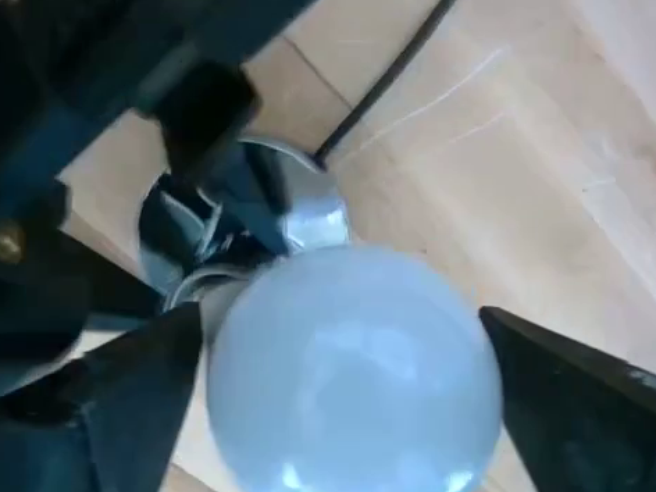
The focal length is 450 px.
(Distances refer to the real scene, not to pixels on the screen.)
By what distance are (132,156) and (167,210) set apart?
0.100 feet

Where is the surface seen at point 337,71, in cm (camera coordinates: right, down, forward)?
(0.4, -7.5, 19.4)

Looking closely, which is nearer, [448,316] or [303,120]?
[448,316]

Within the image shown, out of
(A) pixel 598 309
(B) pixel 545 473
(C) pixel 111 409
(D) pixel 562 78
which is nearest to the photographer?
(C) pixel 111 409

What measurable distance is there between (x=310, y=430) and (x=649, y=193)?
21.0cm

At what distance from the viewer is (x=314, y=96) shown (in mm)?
197

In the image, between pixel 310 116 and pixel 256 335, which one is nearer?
pixel 256 335

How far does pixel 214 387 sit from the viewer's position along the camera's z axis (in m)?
0.091

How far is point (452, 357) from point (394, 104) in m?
0.141

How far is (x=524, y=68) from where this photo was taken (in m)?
0.197

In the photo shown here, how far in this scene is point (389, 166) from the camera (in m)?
0.208

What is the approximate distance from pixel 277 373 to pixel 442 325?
3.3 cm

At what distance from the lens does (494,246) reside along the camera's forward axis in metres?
0.223

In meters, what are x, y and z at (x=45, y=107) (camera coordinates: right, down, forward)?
(-0.056, -0.027, 0.085)

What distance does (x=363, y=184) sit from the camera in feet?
0.691

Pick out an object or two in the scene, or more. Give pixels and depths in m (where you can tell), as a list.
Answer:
- black cord (396,72)
- lightbulb (352,370): 0.083 m

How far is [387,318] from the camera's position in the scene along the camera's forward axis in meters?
0.085

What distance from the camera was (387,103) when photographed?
0.199 m
